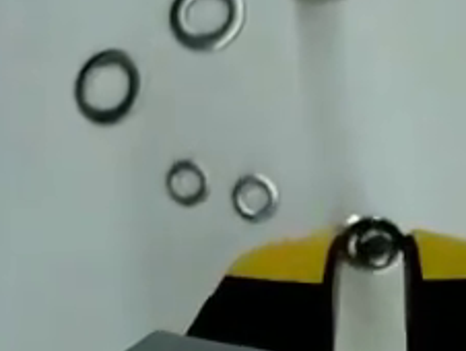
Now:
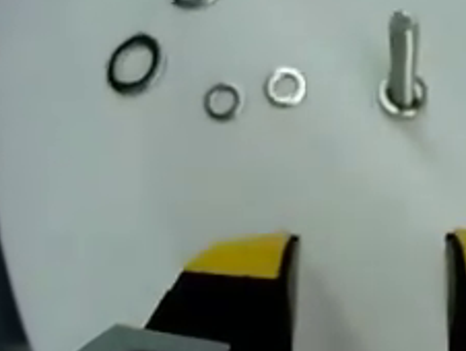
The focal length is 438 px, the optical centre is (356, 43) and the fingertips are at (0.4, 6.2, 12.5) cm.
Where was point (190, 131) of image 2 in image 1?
[145, 200]
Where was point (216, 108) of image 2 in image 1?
[178, 189]
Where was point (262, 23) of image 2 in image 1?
[259, 105]
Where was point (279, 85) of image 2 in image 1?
[250, 193]
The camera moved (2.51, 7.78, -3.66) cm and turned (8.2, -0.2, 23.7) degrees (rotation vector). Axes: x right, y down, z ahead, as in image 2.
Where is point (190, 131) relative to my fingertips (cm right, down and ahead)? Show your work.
Match in image 1: (145, 200)
Lens distortion: too large to triangulate
Depth ≈ 18.6 cm
Right of the camera ≈ -7.5 cm
Down from the camera ≈ 4.0 cm
Offset = (right, down, depth) - fingertips = (-7.5, 4.0, 18.6) - (0.4, 6.2, 12.5) = (-7.9, -2.2, 6.1) cm
Would closing now pinch that exact spot? no
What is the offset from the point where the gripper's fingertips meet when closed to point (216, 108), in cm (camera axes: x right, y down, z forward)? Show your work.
Match in image 1: (178, 189)
Lens distortion: too large to triangulate
Depth ≈ 19.1 cm
Right of the camera ≈ -6.4 cm
Down from the camera ≈ 3.0 cm
Offset = (right, down, depth) - fingertips = (-6.4, 3.0, 19.1) - (0.4, 6.2, 12.5) = (-6.8, -3.2, 6.6) cm
Would closing now pinch that exact spot? no
